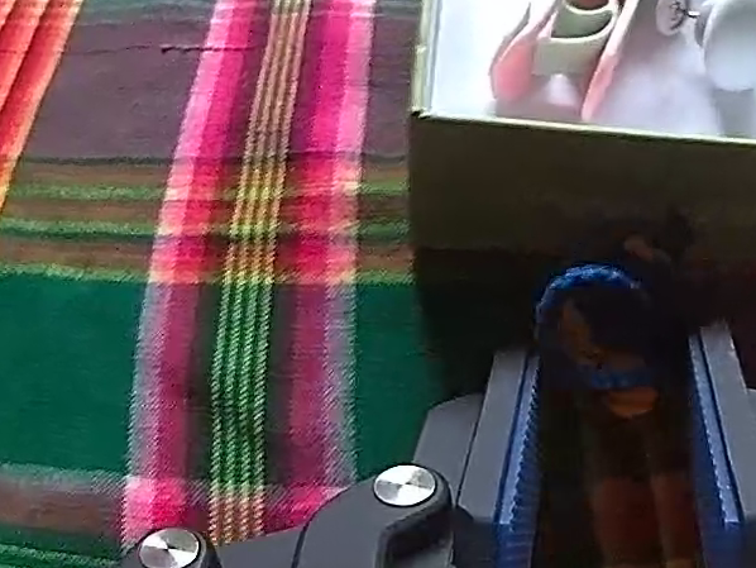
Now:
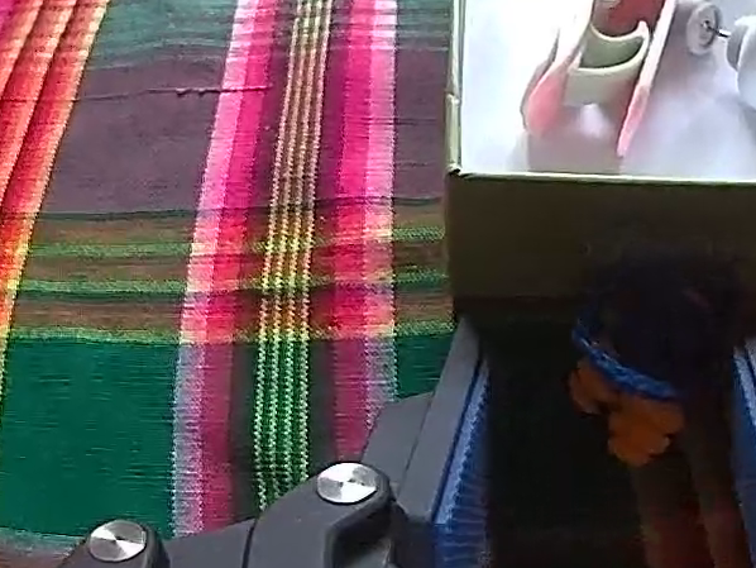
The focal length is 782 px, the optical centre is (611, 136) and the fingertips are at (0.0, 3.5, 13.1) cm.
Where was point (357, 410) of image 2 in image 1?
[313, 353]
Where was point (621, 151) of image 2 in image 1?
[585, 118]
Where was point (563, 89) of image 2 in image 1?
[531, 56]
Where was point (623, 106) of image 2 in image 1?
[589, 75]
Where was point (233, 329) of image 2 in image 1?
[199, 271]
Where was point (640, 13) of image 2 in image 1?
out of view
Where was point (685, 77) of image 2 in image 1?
[653, 54]
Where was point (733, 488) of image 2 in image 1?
[685, 465]
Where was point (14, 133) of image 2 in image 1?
[2, 81]
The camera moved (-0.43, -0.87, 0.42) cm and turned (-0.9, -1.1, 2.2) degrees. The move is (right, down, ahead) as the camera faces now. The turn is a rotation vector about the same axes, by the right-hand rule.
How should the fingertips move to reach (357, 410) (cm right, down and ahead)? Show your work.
Same point in image 1: (313, 353)
Lens distortion: large, but it has little effect on this depth
With the camera's turn undone = (313, 353) rotated by (0.9, 1.1, -2.2) degrees = (339, 349)
Parallax in y = 349 - 410 = -61 px
Pixels from centre = 349 - 136 = 213 px
Depth = (focal length · move down - pixels from centre · move ahead) / parallax = (782 · (-0.87) - 213 · 0.42) / (-61) = (-680.34 - 89.46) / (-61) = -769.8 / (-61) = 12.6 cm
Right of the camera ≈ -4.5 cm
Down from the camera ≈ 4.8 cm
From the fingertips = (right, down, depth) - fingertips = (-4.5, 4.8, 12.6) - (0.0, 3.5, 13.1) = (-4.5, 1.3, -0.5) cm
Between the fingers? maybe
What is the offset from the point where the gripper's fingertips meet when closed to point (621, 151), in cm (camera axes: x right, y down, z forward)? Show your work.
Same point in image 1: (585, 118)
Lens distortion: small
With the camera's turn undone = (585, 118) rotated by (0.9, 1.1, -2.2) degrees = (599, 106)
Parallax in y = 106 - 151 = -45 px
Pixels from centre = 106 - 136 = -30 px
Depth = (focal length · move down - pixels from centre · move ahead) / parallax = (782 · (-0.87) - (-30) · 0.42) / (-45) = (-680.34 - (-12.6)) / (-45) = -667.74 / (-45) = 14.8 cm
Right of the camera = (x - centre x) · depth / focal length = (621 - 611) · 14.8 / 782 = 0.2 cm
Down from the camera = (y - centre y) · depth / focal length = (151 - 136) · 14.8 / 782 = 0.3 cm
From the fingertips = (right, down, depth) - fingertips = (0.2, 0.3, 14.8) - (0.0, 3.5, 13.1) = (0.2, -3.2, 1.7) cm
Between the fingers? no
